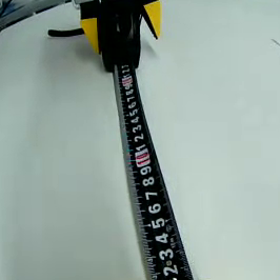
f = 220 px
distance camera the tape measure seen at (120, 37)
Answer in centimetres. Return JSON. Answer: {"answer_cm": 22.4}
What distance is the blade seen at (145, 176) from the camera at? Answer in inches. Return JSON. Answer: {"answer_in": 6.1}
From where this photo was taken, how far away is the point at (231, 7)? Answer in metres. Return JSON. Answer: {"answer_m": 0.428}
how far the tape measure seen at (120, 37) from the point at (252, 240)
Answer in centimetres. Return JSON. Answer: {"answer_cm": 22.6}
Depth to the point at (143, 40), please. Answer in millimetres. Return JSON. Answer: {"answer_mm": 305}
